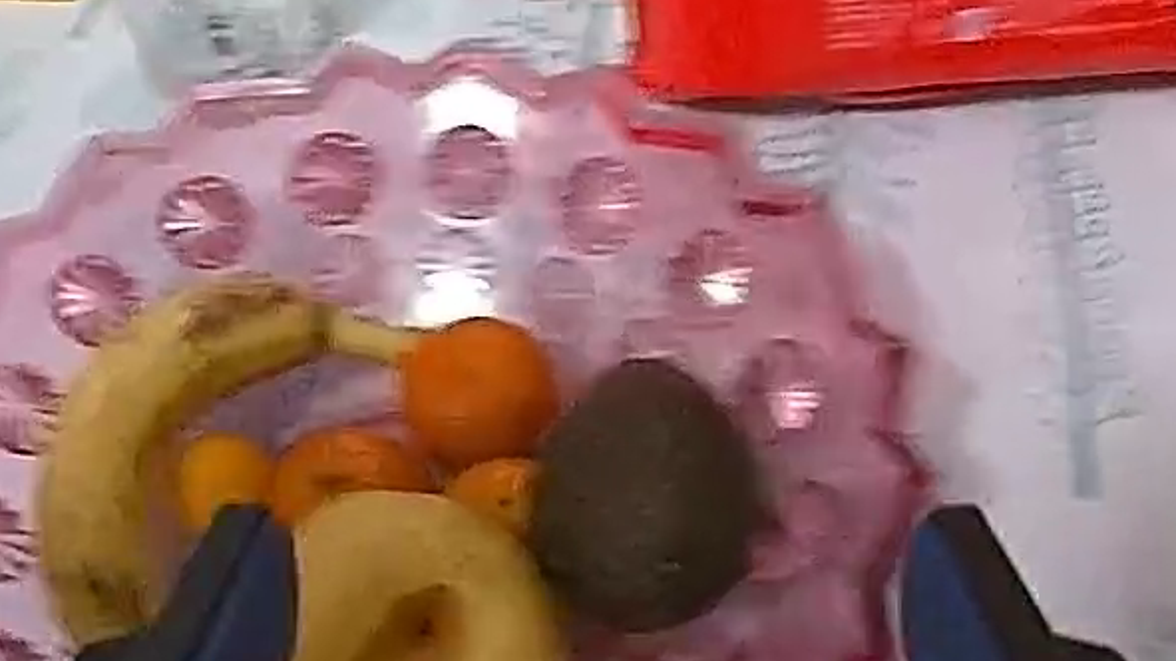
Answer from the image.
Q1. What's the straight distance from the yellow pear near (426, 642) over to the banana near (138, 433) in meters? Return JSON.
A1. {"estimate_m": 0.106}

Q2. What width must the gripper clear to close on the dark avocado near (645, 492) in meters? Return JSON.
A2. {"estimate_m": 0.059}

